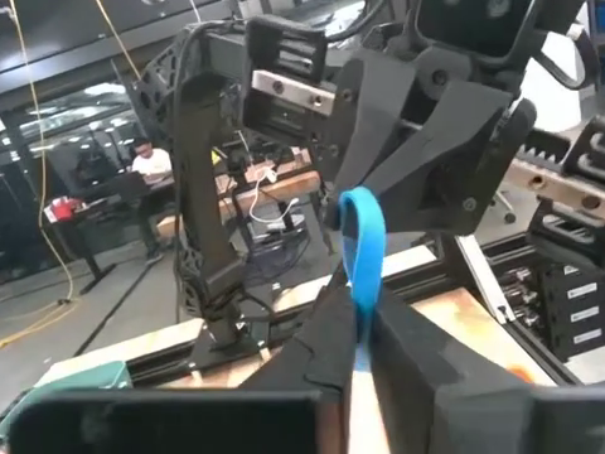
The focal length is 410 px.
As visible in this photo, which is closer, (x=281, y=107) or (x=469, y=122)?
(x=469, y=122)

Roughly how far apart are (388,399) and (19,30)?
16.032ft

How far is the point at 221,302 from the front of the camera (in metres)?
0.600

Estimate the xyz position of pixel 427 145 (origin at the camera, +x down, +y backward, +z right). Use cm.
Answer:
(-2.9, -14.5, 4.5)

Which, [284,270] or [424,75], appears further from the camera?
[284,270]

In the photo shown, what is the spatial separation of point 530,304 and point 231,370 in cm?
46.6

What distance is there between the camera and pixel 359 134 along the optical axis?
0.488 ft

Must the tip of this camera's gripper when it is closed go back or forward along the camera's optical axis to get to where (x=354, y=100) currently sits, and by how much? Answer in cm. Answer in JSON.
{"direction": "forward", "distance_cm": 5.9}

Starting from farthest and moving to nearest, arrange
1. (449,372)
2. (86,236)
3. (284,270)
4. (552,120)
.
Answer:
(86,236) → (552,120) → (284,270) → (449,372)

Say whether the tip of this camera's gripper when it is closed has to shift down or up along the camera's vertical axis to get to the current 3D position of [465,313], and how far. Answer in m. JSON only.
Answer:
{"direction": "down", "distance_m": 0.095}

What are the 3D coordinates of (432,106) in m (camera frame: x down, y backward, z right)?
(-0.049, -0.164, 0.053)

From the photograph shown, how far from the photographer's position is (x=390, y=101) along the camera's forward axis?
0.156 metres

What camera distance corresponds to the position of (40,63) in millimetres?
3932

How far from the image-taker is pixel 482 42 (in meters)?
0.166

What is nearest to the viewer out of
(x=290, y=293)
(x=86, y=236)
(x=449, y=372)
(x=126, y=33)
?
(x=449, y=372)

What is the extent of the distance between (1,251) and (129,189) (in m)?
1.794

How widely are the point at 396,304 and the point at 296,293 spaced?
0.642 m

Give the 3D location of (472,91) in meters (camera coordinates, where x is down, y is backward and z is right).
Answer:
(-0.052, -0.152, 0.065)

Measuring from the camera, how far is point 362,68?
0.166 metres

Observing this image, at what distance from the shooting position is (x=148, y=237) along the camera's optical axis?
169.55 inches

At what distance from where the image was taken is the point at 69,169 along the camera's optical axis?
13.828ft

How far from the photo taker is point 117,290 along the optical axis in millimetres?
3806

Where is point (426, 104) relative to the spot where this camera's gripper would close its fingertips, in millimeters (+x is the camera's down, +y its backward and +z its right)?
(-71, -56, 35)

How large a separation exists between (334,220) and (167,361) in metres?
0.610

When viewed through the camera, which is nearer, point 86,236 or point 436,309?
point 436,309

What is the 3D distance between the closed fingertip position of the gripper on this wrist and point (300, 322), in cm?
51.5

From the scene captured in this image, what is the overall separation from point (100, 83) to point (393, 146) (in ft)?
14.847
